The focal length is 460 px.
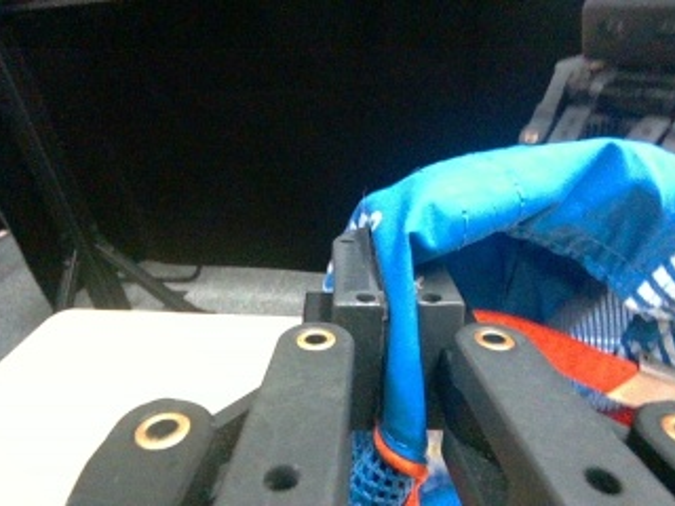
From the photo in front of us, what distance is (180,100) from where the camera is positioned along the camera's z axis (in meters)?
1.312

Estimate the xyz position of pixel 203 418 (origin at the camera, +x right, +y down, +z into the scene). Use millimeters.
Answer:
(-18, 22, 61)

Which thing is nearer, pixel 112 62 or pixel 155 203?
pixel 112 62

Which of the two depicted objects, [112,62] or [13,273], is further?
[13,273]

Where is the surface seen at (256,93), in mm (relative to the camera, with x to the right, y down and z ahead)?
(-224, -440, 1259)

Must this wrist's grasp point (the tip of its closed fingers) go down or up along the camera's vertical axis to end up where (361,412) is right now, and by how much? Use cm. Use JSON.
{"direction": "down", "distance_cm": 2.3}

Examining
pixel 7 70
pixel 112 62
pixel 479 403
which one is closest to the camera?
pixel 479 403

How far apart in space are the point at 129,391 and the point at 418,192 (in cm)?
46.8

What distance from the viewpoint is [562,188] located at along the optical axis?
87mm

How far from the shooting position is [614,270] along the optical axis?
99 millimetres

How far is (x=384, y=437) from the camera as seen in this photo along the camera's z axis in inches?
3.18

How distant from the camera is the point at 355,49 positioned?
114.2 centimetres

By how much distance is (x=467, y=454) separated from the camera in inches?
2.82

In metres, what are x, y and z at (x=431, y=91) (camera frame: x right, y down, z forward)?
(0.237, -0.407, 1.151)

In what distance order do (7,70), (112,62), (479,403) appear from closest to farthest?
(479,403)
(7,70)
(112,62)

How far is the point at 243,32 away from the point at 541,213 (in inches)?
49.48

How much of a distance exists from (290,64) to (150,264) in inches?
41.37

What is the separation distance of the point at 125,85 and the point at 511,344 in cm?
148.6

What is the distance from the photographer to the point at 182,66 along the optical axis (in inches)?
49.42

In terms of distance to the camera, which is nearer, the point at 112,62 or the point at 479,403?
the point at 479,403

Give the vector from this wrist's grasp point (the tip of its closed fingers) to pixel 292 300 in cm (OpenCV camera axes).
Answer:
(-16.4, 15.6, 145.4)

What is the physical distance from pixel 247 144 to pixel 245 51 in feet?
0.846

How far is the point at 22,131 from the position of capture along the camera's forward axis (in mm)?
1201

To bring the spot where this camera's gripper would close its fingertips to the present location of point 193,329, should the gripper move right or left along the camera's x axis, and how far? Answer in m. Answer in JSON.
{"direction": "left", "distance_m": 0.182}

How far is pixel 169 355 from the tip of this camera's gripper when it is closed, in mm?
456

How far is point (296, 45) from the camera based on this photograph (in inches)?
45.91

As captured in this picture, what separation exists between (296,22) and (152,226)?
2.835 feet
